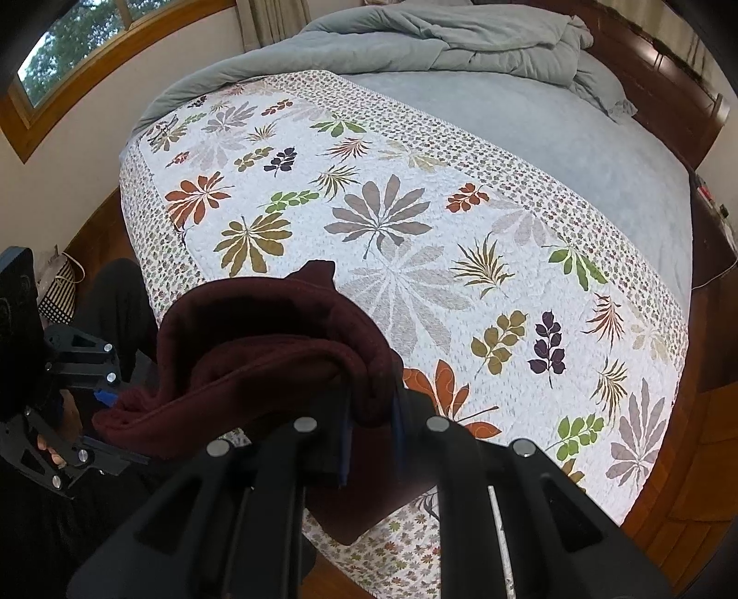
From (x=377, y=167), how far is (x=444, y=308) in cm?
31.8

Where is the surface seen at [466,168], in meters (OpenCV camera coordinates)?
(0.191, -0.272, 0.502)

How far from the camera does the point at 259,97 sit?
2.173ft

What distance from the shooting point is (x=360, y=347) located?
107 mm

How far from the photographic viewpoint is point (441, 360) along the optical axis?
0.345 metres

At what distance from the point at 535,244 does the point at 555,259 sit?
0.041m

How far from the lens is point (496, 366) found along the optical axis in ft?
1.096

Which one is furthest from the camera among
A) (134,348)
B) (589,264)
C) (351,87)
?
(351,87)

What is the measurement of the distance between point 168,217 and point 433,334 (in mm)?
573

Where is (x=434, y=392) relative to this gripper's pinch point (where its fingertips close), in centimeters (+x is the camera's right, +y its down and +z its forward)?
(7.6, 7.2, 19.9)

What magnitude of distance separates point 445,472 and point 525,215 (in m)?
0.496

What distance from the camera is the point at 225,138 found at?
0.575 metres

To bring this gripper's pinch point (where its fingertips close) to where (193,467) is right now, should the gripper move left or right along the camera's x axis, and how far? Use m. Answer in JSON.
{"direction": "left", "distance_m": 0.049}

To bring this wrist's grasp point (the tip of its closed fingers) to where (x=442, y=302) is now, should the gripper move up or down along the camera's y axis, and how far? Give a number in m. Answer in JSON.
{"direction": "up", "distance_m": 0.039}

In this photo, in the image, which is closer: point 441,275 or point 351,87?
point 441,275

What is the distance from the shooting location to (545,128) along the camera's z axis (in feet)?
1.891

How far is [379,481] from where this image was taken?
0.273 metres

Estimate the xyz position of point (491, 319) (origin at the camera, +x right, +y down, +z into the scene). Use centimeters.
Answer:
(16.4, 2.1, 36.1)

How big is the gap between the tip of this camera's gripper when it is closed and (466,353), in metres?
0.250

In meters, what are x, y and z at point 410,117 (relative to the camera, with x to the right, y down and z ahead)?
(0.100, -0.471, 0.600)

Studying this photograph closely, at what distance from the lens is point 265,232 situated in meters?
0.447

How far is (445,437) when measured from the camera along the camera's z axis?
0.073 meters

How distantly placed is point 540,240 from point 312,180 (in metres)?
0.431

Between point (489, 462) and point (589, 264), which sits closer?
point (489, 462)

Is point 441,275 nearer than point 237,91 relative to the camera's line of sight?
Yes

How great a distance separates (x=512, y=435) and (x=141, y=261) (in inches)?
28.54

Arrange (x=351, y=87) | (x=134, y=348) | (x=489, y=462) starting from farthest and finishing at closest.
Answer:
(x=351, y=87)
(x=134, y=348)
(x=489, y=462)
